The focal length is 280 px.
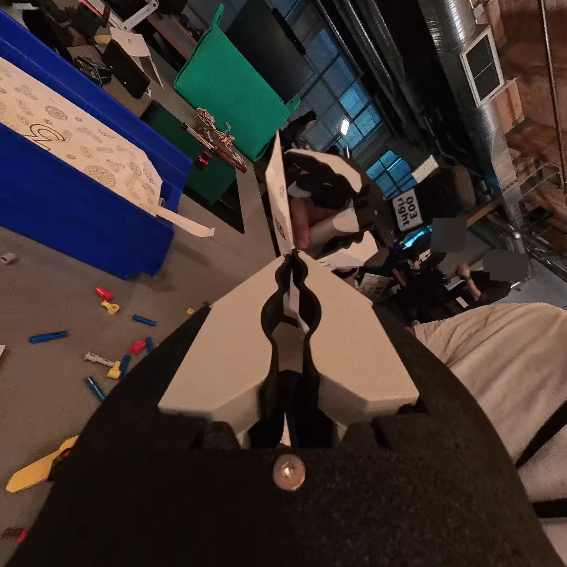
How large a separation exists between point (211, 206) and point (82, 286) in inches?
15.82

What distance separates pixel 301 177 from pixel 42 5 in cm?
49.7

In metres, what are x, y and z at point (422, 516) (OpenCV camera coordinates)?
(0.023, 0.038, 0.044)

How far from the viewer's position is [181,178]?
0.450 m

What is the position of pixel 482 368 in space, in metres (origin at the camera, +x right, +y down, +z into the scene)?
(0.276, 0.116, 0.367)

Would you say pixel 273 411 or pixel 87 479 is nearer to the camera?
pixel 87 479

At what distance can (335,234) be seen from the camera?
27.8 centimetres

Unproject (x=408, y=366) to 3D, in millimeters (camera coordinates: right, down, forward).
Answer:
(34, 22, 73)

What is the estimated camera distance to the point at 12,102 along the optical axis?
0.986ft

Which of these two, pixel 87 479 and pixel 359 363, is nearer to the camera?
pixel 87 479

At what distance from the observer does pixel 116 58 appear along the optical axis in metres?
0.701

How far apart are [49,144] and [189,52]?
2648mm

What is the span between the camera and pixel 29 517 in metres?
0.175

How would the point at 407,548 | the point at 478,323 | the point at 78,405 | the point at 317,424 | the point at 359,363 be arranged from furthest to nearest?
1. the point at 478,323
2. the point at 317,424
3. the point at 78,405
4. the point at 359,363
5. the point at 407,548

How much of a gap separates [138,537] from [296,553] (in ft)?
0.080

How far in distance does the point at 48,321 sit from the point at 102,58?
805 mm

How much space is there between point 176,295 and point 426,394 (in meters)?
0.363

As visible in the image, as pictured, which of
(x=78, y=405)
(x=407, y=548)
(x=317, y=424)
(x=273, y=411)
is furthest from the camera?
(x=317, y=424)

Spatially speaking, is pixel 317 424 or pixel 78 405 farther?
pixel 317 424

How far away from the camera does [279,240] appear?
6.19 inches

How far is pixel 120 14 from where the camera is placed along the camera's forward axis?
219.8 cm

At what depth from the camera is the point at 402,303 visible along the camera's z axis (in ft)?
7.558

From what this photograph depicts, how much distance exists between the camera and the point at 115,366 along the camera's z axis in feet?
0.857
